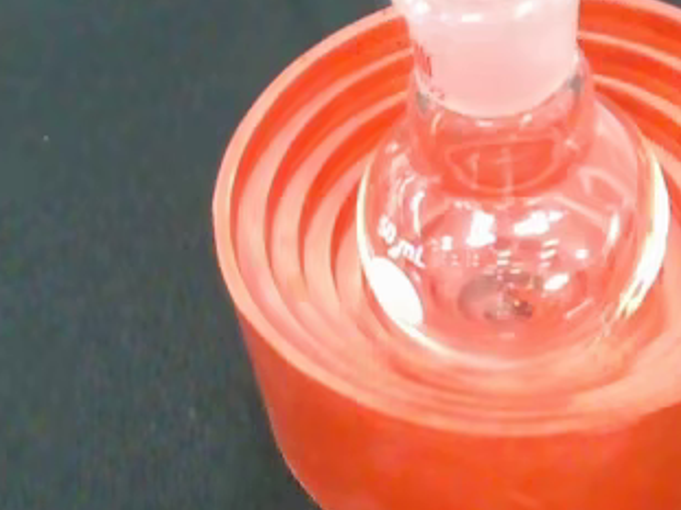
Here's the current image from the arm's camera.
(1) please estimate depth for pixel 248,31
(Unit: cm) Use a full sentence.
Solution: The range from the camera to pixel 248,31 is 31.9 cm.
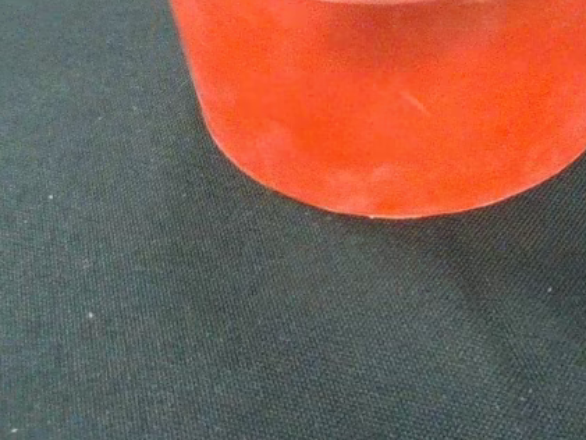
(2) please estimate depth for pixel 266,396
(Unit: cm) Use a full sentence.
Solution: The range from the camera to pixel 266,396 is 14.1 cm.
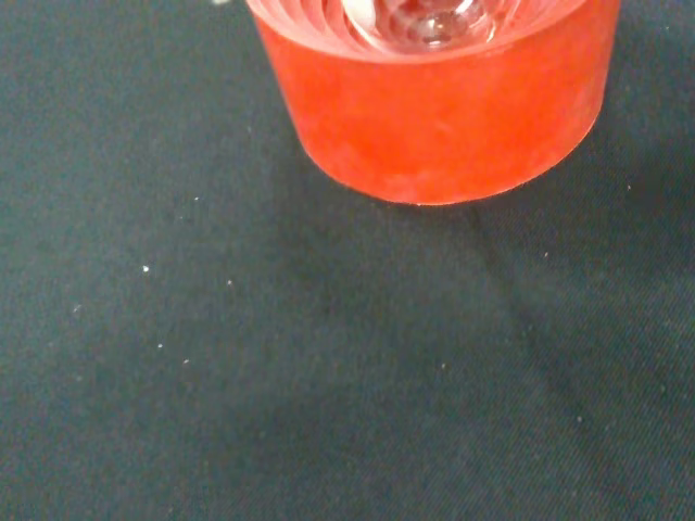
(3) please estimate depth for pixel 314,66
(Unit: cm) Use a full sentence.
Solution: The range from the camera to pixel 314,66 is 15.2 cm.
